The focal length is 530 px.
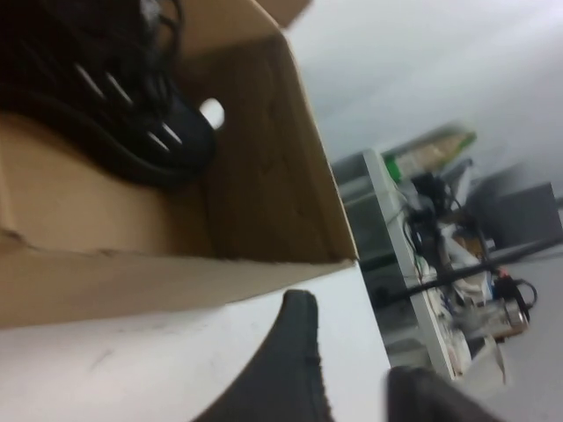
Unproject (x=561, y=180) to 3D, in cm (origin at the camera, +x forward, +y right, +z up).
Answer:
(285.9, 150.2, 22.6)

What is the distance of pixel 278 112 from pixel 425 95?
1.012 meters

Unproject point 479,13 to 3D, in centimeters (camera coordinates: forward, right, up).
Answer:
(108.0, 40.3, 42.1)

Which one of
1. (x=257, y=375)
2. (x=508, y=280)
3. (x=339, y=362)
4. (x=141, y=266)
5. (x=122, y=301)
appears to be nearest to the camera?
(x=257, y=375)

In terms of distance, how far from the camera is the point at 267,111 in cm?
47.1

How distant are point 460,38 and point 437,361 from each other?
32.01 inches

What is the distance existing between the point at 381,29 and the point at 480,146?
43.04 inches

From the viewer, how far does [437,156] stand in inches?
67.13

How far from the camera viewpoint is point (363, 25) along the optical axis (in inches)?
38.58

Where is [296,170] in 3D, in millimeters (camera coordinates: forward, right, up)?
(453, 16, 44)

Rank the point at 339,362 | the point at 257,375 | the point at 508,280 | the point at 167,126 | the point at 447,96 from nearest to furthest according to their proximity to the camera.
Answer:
the point at 257,375, the point at 167,126, the point at 339,362, the point at 447,96, the point at 508,280

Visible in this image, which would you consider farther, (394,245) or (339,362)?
(394,245)

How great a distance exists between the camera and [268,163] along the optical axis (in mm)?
466

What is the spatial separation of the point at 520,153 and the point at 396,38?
137.8 centimetres

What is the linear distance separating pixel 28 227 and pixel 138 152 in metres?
0.091

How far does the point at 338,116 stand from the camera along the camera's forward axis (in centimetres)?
132.9

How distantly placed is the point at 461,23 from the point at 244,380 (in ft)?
3.816

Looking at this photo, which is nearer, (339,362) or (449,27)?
(339,362)

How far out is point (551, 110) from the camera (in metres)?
1.794

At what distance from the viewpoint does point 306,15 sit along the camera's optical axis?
2.924 feet

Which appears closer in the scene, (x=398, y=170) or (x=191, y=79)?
(x=191, y=79)

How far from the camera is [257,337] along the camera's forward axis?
50.8cm

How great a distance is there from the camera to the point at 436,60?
3.967 feet
